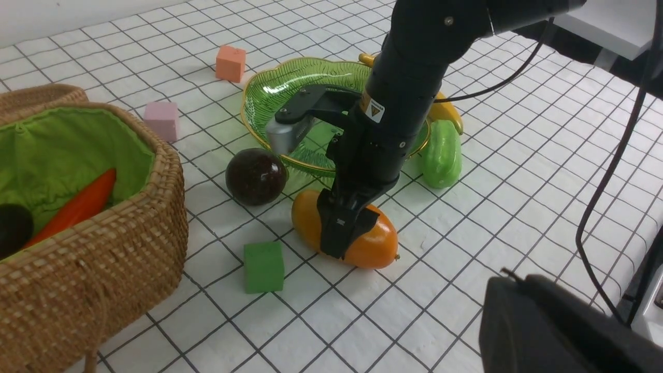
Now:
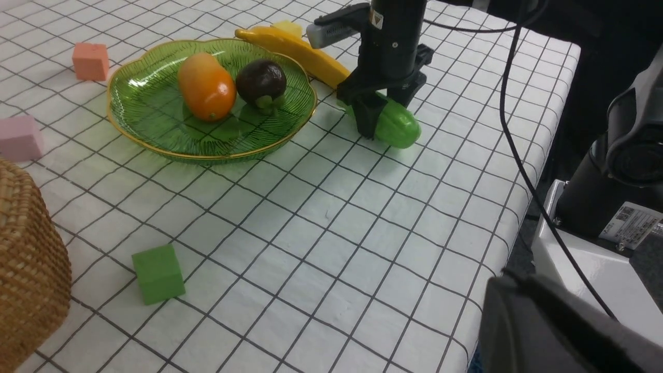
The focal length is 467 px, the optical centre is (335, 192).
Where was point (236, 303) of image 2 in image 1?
[326, 310]
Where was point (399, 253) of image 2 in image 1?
hidden
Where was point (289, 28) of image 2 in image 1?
hidden
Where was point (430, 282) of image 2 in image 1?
hidden
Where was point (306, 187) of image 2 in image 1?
[405, 214]
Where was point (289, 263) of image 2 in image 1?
[380, 284]
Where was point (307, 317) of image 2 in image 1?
[391, 341]
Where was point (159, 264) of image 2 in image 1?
[266, 258]
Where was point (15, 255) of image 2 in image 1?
[156, 223]
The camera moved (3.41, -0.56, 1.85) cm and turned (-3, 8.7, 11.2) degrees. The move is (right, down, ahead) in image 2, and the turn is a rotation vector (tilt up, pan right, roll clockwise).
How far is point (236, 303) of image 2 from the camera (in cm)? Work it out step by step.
Same point in image 1: (326, 310)
Lens distortion: small
With the camera's turn undone = (326, 310) rotated by (3, -8.7, -11.2) degrees = (276, 292)
Disparity in x = 276 - 236 = 40 px
Pixels from centre = 276 - 335 = -59 px
Depth = (focal length * move right - pixels from centre * move ahead) / disparity = (467 * 3.41 - (-59) * 1.85) / 40 = (1592.47 - (-109.15)) / 40 = 1701.62 / 40 = 42.5 cm
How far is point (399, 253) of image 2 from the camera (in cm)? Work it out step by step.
Same point in image 1: hidden, so can't triangulate
Depth ~ 49.6 cm
